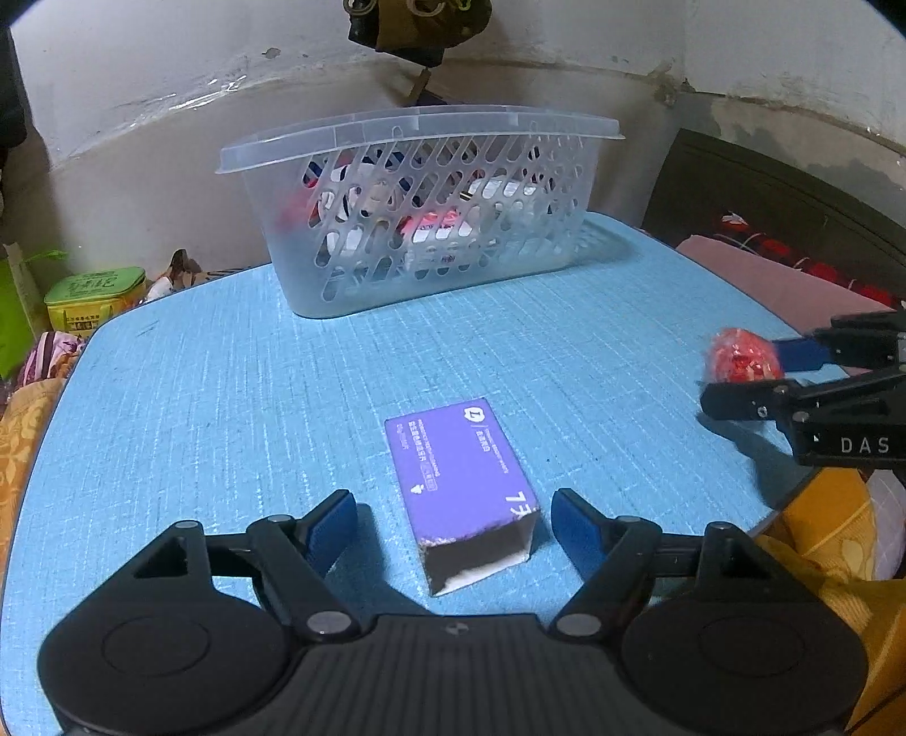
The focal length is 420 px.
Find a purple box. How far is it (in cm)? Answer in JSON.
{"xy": [462, 482], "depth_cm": 13.0}
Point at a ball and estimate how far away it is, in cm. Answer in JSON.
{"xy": [742, 357], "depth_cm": 17.3}
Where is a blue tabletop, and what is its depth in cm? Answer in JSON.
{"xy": [227, 397], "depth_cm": 22.3}
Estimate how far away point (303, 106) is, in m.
0.748
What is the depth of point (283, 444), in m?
0.195
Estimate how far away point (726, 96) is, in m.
0.802
